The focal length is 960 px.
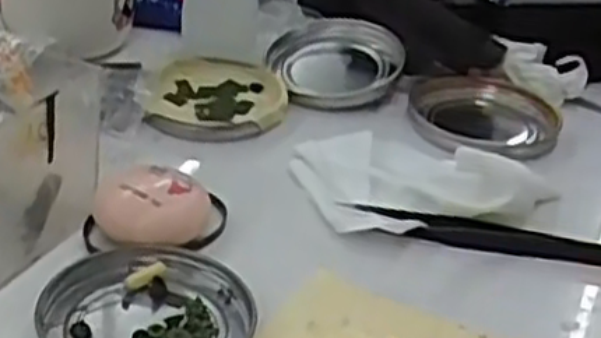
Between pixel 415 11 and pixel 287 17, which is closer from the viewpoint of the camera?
pixel 415 11

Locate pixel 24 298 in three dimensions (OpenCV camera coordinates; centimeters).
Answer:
(-10.7, 5.0, 36.8)

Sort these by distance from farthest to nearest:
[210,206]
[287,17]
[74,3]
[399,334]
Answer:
[287,17] > [74,3] > [210,206] > [399,334]

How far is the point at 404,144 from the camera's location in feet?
1.627

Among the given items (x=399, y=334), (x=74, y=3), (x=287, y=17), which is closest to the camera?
(x=399, y=334)

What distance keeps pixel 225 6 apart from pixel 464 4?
151 millimetres

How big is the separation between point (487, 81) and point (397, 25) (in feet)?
0.199

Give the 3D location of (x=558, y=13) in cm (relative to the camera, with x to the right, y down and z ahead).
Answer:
(15.4, -9.4, 59.0)

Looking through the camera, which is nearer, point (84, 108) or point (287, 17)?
point (84, 108)

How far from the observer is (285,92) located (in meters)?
0.517

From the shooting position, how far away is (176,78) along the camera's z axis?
1.760 feet

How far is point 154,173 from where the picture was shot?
1.345 ft

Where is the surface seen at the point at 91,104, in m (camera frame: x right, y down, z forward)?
(-0.086, -0.027, 0.393)

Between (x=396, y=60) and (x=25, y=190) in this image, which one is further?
(x=396, y=60)

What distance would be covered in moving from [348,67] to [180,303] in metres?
0.250

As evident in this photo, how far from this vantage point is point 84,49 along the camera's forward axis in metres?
0.551

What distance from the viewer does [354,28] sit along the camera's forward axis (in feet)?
1.895

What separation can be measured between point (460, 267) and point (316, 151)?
0.310ft

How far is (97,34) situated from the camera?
54.8cm

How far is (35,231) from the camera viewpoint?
1.291 ft

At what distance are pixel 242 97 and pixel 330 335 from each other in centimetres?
23.8

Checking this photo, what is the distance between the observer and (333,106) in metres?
0.530

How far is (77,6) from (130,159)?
0.407 ft
